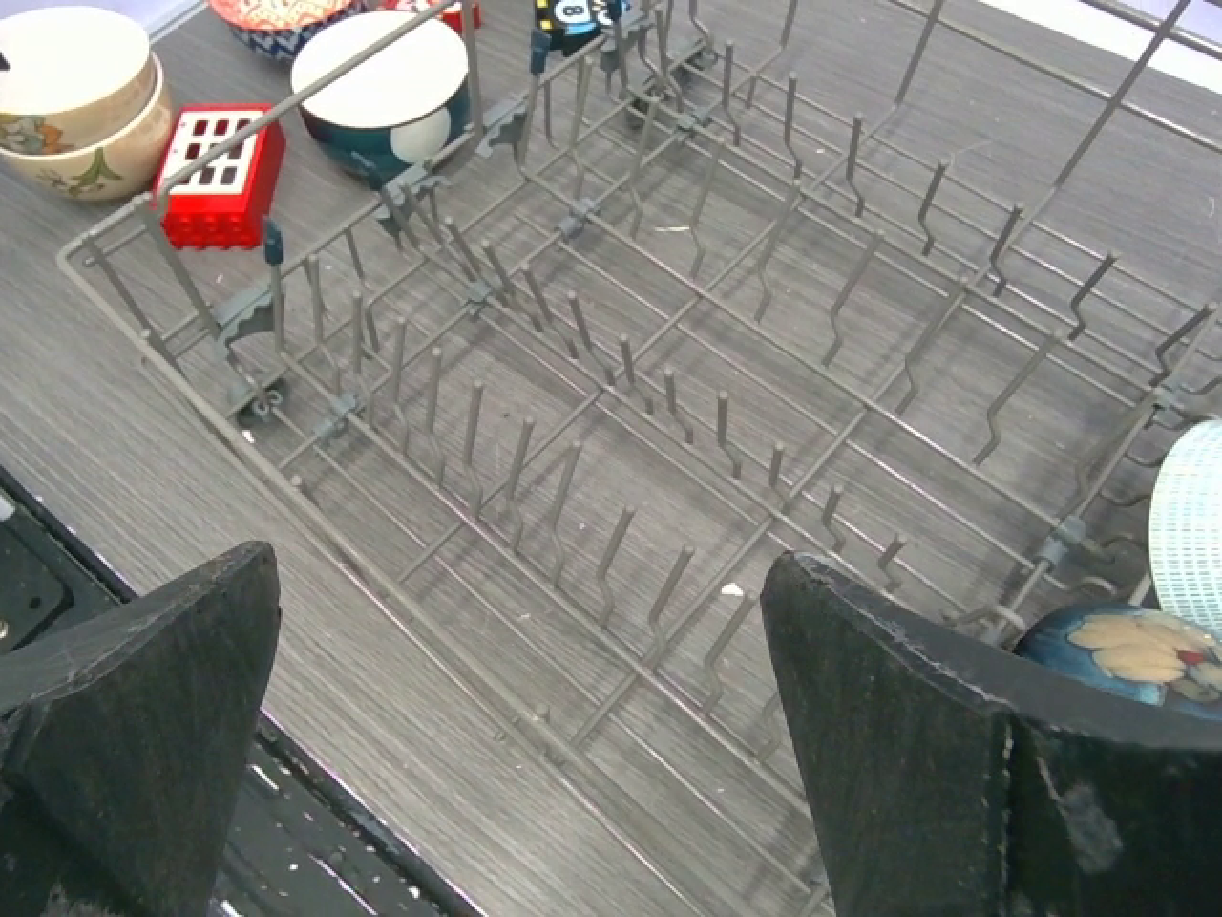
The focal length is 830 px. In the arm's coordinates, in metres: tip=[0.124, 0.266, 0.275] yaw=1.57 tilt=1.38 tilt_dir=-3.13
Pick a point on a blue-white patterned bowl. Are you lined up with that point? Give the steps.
Blue-white patterned bowl: pixel (392, 113)
Where the gripper would land if lowered vertically: (561, 784)
Gap right in the picture ≈ -0.095 m
Gap up in the picture ≈ 0.373 m
Picture right, in the arm's axes = (cos(yaw), sin(yaw)) = (cos(1.57), sin(1.57)) = (0.001, 1.000)
Picture up, in the arm's axes = (-sin(yaw), cos(yaw)) = (-1.000, 0.001)
Move = gap right * picture right + gap up * picture up = -0.095 * (0.001, 1.000) + 0.373 * (-1.000, 0.001) = (-0.373, -0.095) m
Goal = tip + move = (0.124, 0.266) + (-0.373, -0.095) = (-0.249, 0.171) m
Distance to move = sqrt((-0.373)^2 + (-0.095)^2) = 0.385 m
Lined up (within 0.02 m)? 0.385 >= 0.02, so no
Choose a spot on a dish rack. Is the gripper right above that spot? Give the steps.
Dish rack: pixel (690, 339)
Where the gripper would land if lowered vertically: (561, 784)
Gap right in the picture ≈ 0.079 m
Gap up in the picture ≈ 0.248 m
Picture right, in the arm's axes = (cos(yaw), sin(yaw)) = (cos(1.57), sin(1.57)) = (0.001, 1.000)
Picture up, in the arm's axes = (-sin(yaw), cos(yaw)) = (-1.000, 0.001)
Move = gap right * picture right + gap up * picture up = 0.079 * (0.001, 1.000) + 0.248 * (-1.000, 0.001) = (-0.248, 0.079) m
Goal = tip + move = (0.124, 0.266) + (-0.248, 0.079) = (-0.124, 0.345) m
Distance to move = sqrt((-0.248)^2 + 0.079^2) = 0.260 m
Lined up (within 0.02 m)? 0.260 >= 0.02, so no
